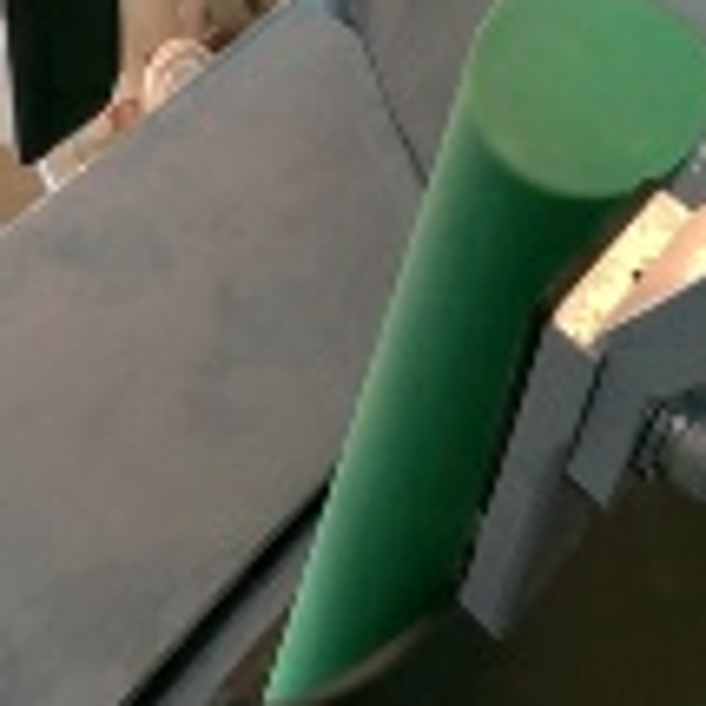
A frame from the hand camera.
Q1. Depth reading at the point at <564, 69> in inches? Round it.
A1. 7

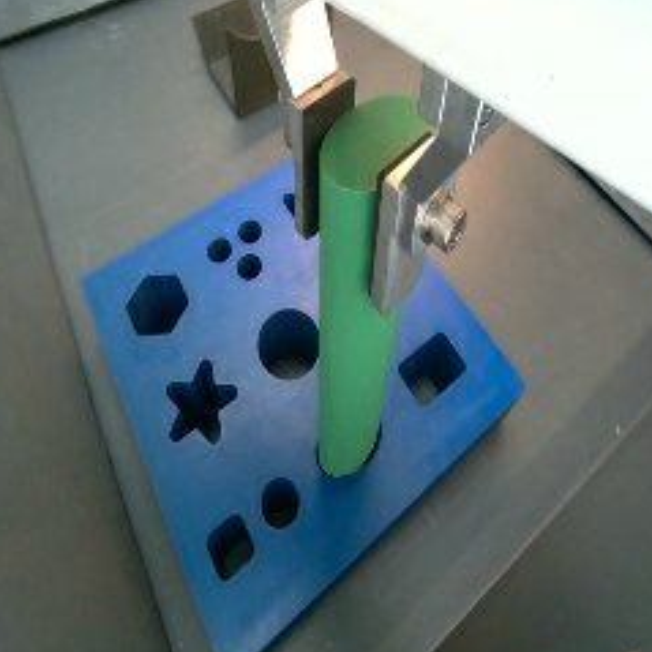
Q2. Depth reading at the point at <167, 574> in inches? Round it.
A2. 11

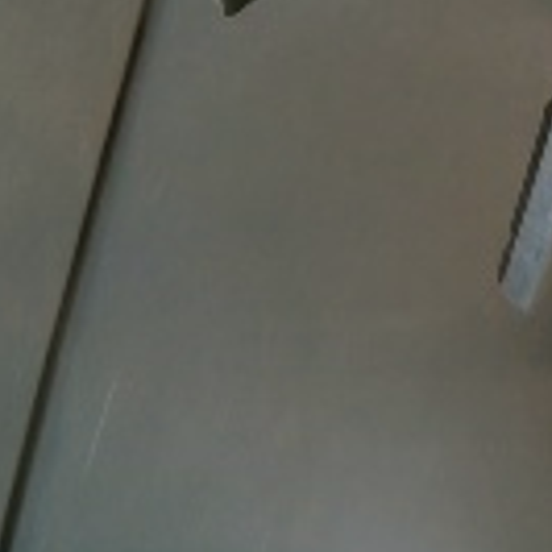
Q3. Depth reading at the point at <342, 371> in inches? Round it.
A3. 9

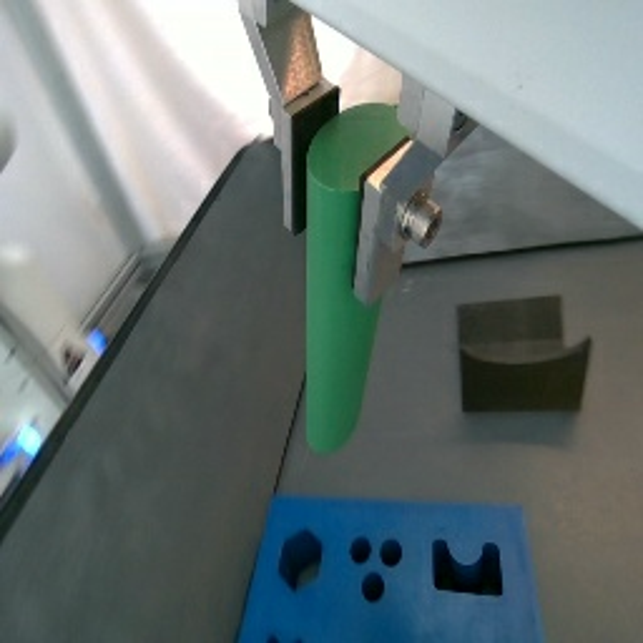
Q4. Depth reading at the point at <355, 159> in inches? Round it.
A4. 5

